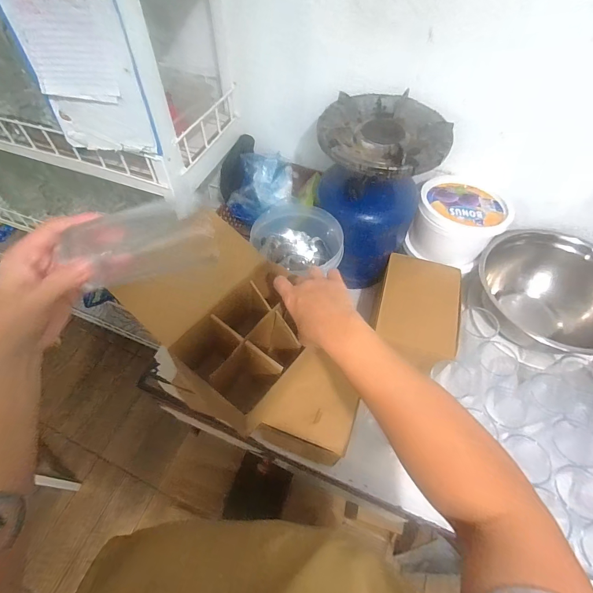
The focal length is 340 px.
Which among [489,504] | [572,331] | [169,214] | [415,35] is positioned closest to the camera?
[489,504]

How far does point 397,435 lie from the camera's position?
0.312m

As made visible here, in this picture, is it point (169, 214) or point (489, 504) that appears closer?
point (489, 504)

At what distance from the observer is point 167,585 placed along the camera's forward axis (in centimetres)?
22.2

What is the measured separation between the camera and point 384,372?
32.9cm

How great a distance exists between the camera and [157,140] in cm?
49.6

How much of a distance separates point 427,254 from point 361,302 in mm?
176

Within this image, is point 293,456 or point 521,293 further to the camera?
point 521,293

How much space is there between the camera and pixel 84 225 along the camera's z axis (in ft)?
0.920

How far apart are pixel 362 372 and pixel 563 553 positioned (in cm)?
17.8

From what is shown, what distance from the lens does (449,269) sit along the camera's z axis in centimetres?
66.3

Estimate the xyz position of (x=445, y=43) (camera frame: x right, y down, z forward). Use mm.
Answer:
(249, -426, 574)

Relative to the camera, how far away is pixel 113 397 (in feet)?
4.579

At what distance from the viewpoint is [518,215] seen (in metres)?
0.776

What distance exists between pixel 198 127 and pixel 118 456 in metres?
1.304

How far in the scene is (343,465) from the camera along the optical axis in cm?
60.8

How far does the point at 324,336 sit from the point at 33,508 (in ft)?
4.586

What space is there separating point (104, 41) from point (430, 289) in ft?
2.013

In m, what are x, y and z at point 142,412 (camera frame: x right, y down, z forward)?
(-0.658, 0.494, 1.409)

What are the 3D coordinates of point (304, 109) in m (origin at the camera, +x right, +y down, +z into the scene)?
(0.015, -0.418, 0.747)

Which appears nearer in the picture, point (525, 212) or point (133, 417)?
point (525, 212)

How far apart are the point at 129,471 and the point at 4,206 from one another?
1.058 meters

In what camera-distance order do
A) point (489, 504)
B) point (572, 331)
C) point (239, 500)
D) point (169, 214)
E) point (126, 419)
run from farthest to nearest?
point (126, 419)
point (239, 500)
point (572, 331)
point (169, 214)
point (489, 504)
